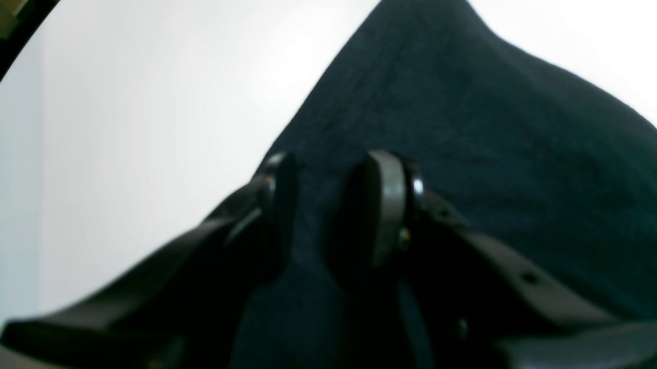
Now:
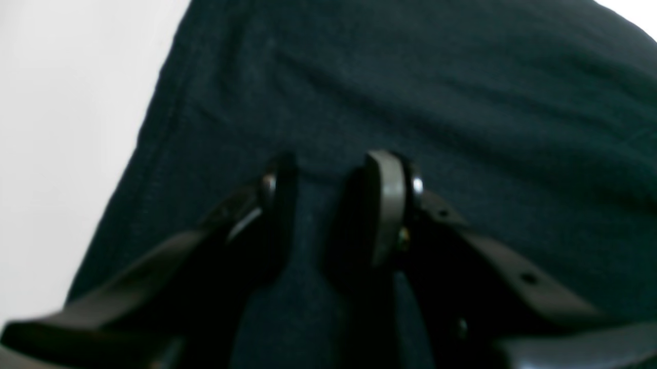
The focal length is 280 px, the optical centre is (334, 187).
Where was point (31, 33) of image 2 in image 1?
[161, 97]
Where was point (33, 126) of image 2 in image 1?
[170, 187]
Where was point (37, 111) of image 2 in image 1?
[173, 173]
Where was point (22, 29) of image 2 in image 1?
[153, 93]
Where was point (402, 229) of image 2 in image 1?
on the gripper
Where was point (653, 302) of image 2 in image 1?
out of view
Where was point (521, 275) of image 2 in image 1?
on the gripper
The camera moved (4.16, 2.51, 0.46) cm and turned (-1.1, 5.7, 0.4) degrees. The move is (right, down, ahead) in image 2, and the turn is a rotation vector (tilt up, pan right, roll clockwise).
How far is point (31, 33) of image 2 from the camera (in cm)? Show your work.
In image 1: (161, 97)
Lens distortion: too large to triangulate
Estimated depth ≈ 13.1 cm
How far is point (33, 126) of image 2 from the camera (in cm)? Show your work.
In image 1: (170, 187)
Lens distortion: too large to triangulate
Estimated depth ≈ 12.1 cm
